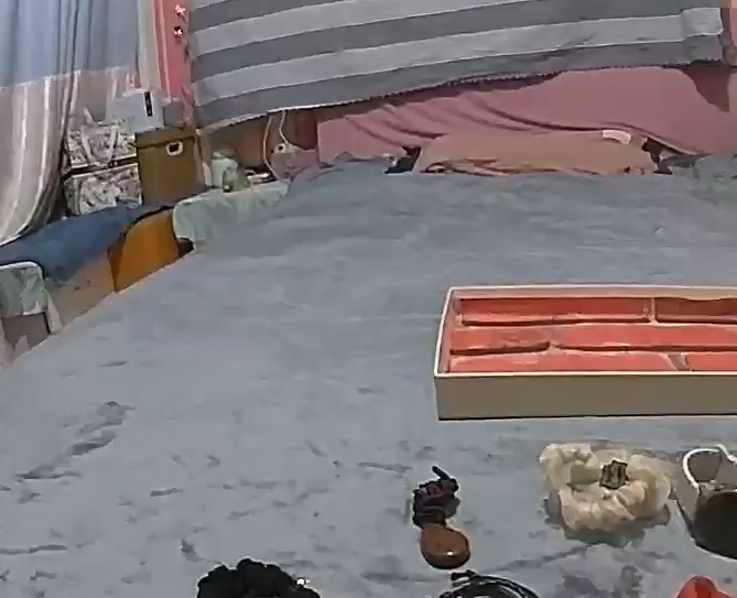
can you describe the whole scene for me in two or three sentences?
it's a bedroom with a big bed covered in a grey-blue spread, with a pale box with reddish compartments and some small accessories lying on it. a striped grey cloth hangs at the back above some pinkish fabric and a pillow. off to the left there are curtains, storage boxes and a few other bits and pieces.
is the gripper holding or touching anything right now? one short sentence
no gripper is clearly visible in the shot, and nothing looks like it's being held.
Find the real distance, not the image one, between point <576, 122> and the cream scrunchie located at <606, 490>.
1.86 meters
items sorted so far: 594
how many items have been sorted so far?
594 items
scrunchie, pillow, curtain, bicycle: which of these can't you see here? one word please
bicycle
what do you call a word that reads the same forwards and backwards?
it's called a palindrome.
